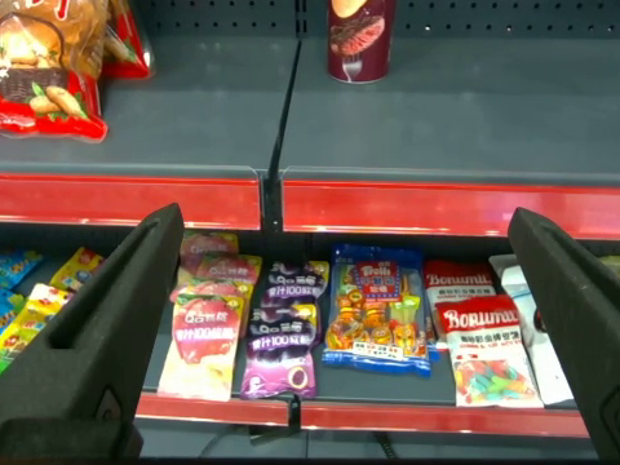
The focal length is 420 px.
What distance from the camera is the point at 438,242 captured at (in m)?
0.76

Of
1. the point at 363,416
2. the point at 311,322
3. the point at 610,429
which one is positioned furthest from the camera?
the point at 311,322

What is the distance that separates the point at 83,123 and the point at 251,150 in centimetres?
15.3

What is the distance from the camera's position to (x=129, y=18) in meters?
0.46

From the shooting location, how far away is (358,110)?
398mm

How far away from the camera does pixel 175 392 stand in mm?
617

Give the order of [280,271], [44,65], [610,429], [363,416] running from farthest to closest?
[280,271] > [363,416] > [44,65] > [610,429]

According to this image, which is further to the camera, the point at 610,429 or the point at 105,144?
the point at 105,144

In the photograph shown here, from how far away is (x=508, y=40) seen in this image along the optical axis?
0.52 metres

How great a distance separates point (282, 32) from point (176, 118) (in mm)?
219

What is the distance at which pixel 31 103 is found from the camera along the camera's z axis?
37.1 cm

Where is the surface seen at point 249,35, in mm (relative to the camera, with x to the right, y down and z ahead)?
(-74, -247, 540)

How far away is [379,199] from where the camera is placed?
31.8 cm

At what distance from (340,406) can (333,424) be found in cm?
3.3

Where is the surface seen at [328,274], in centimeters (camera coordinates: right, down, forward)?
(3.6, 7.5, 74.5)

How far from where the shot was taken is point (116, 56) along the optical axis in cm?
45.5

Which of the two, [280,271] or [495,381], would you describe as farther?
[280,271]

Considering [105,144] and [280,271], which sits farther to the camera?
[280,271]

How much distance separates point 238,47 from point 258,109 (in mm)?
158

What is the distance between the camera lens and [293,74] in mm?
468

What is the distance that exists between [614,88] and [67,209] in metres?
0.53

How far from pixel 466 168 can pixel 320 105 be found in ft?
0.52

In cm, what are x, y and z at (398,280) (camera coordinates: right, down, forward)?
(15.1, 8.3, 71.0)
